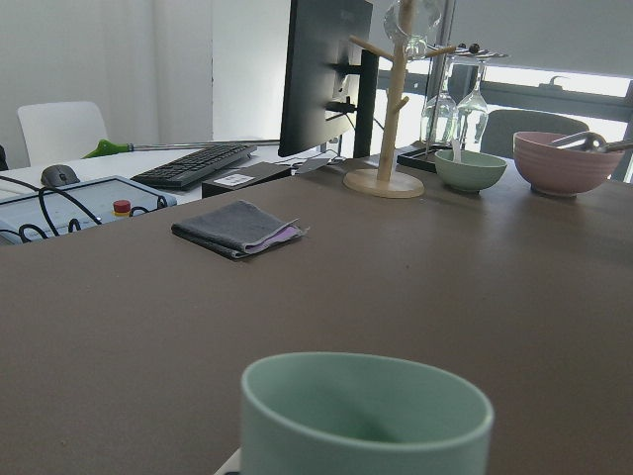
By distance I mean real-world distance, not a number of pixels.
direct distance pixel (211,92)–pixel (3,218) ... 158.0 centimetres.
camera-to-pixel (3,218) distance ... 76.8 centimetres.
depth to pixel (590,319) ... 46.4 centimetres.
